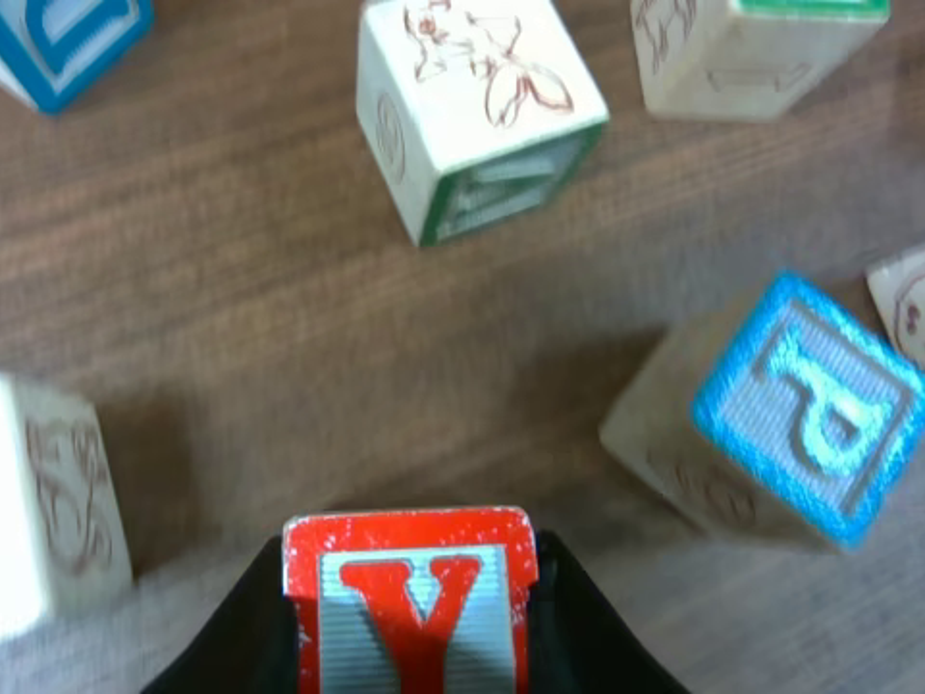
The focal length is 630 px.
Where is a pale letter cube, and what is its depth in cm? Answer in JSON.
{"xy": [482, 114], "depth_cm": 9.5}
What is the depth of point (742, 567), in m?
0.11
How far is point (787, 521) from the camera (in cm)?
8.8
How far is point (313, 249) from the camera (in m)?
0.12
